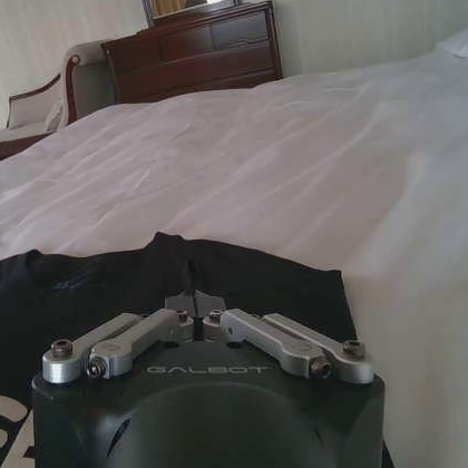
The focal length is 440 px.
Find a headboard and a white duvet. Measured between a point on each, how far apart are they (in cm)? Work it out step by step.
Headboard: at (224, 49), depth ≈ 277.8 cm
White duvet: at (384, 173), depth ≈ 51.4 cm
Offset across the image ≈ 95.3 cm
Depth offset = 277.8 - 51.4 = 226.4 cm
Distance = √(offset across the image² + depth offset²) = √(95.3² + 226.4²) = 245.6 cm
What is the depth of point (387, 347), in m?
0.282
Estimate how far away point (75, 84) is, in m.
2.876
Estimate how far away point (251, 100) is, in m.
1.091
